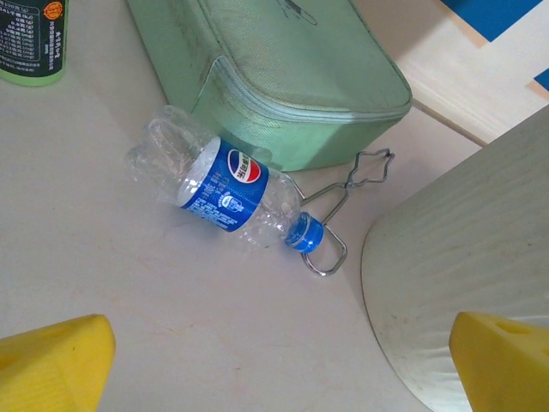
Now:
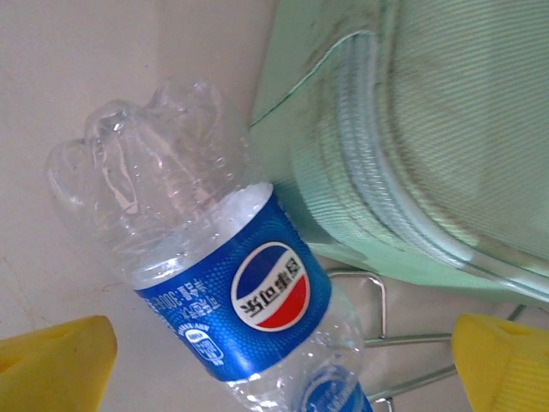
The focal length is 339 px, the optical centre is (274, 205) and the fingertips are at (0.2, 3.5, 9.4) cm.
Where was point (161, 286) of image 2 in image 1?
[203, 183]
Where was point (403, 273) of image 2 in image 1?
[292, 157]
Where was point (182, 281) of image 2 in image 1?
[210, 175]
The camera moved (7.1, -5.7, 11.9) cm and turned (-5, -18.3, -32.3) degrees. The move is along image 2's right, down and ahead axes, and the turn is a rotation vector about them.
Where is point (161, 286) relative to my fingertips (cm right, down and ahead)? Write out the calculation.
Match in image 1: (203, 183)
Lens distortion: small
Corrected for the turn = (203, 183) rotated by (5, 18.3, 32.3) degrees = (338, 150)
Parallax in x = 338 - 161 = 177 px
Pixels from centre = 338 - 274 = 64 px
Depth = (focal length · move right - pixels from centre · move ahead) / parallax = (339 · 7.1 - 64 · 11.9) / 177 = (2406.9 - 761.6) / 177 = 1645.3 / 177 = 9.3 cm
Right of the camera = (x - centre x) · depth / focal length = (161 - 274) · 9.3 / 339 = -3.1 cm
Down from the camera = (y - centre y) · depth / focal length = (286 - 205) · 9.3 / 339 = 2.2 cm
From the fingertips = (right, down, depth) - fingertips = (-3.1, 2.2, 9.3) - (0.2, 3.5, 9.4) = (-3.3, -1.3, -0.1) cm
Would the fingertips close on that exact spot? maybe
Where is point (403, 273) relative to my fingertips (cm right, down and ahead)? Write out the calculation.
Match in image 1: (292, 157)
Lens distortion: small
Corrected for the turn = (292, 157) rotated by (5, 18.3, 32.3) degrees = (436, 173)
Parallax in y = 173 - 273 = -100 px
Pixels from centre = 173 - 205 = -32 px
Depth = (focal length · move down - pixels from centre · move ahead) / parallax = (339 · (-5.7) - (-32) · 11.9) / (-100) = (-1932.3 - (-380.8)) / (-100) = -1551.5 / (-100) = 15.5 cm
Right of the camera = (x - centre x) · depth / focal length = (403 - 274) · 15.5 / 339 = 5.9 cm
Down from the camera = (y - centre y) · depth / focal length = (273 - 205) · 15.5 / 339 = 3.1 cm
From the fingertips = (right, down, depth) - fingertips = (5.9, 3.1, 15.5) - (0.2, 3.5, 9.4) = (5.7, -0.4, 6.1) cm
Would the fingertips close on that exact spot? no
